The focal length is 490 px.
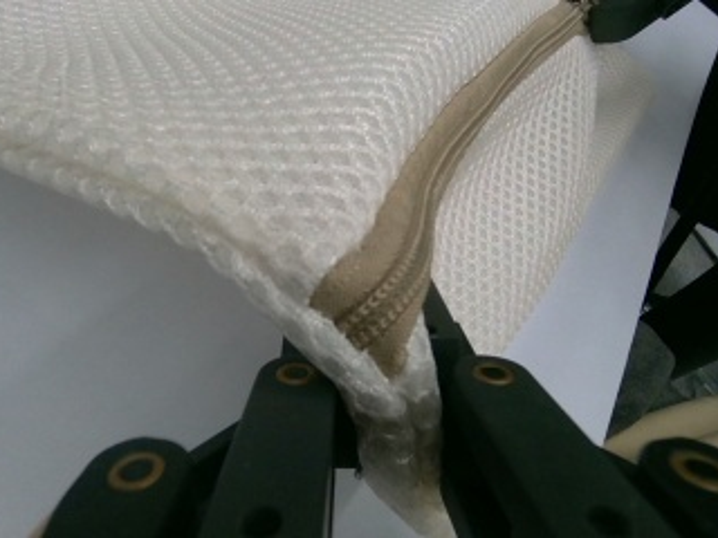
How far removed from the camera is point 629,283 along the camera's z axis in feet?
0.658

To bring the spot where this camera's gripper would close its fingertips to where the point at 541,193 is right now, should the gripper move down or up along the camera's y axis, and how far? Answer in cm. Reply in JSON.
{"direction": "up", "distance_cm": 3.2}

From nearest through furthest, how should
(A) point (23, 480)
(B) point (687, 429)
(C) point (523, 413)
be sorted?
(C) point (523, 413) → (A) point (23, 480) → (B) point (687, 429)

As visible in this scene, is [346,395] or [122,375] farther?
[122,375]

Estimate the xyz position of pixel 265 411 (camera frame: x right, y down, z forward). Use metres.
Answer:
(-0.012, 0.019, 0.063)

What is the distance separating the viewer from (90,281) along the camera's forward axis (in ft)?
0.356

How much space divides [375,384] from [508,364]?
20 mm

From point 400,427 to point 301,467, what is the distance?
0.072 ft

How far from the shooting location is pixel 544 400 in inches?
2.56

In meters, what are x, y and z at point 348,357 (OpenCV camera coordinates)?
(-0.002, 0.013, 0.072)

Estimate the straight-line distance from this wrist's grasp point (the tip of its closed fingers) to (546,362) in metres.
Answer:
0.081

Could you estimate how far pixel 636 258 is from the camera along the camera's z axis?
0.210 metres

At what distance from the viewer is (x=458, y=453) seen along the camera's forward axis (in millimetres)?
70

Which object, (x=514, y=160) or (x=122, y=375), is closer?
(x=122, y=375)

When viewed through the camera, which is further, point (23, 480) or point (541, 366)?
point (541, 366)

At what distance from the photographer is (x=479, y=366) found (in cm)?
7.3

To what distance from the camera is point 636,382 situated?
26.9 centimetres

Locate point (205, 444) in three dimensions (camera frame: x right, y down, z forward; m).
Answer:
(-0.021, 0.024, 0.063)

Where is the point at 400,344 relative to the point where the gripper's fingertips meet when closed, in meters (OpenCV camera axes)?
(0.007, 0.004, -0.038)

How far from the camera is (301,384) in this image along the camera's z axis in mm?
70

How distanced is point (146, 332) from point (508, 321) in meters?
0.094

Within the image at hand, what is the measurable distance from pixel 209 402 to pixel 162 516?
63 millimetres

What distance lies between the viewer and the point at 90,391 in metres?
0.098

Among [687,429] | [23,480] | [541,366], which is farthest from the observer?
[687,429]

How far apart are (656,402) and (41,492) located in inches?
11.79

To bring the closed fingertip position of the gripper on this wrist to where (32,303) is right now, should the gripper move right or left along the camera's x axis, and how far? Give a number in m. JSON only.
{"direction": "left", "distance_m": 0.071}
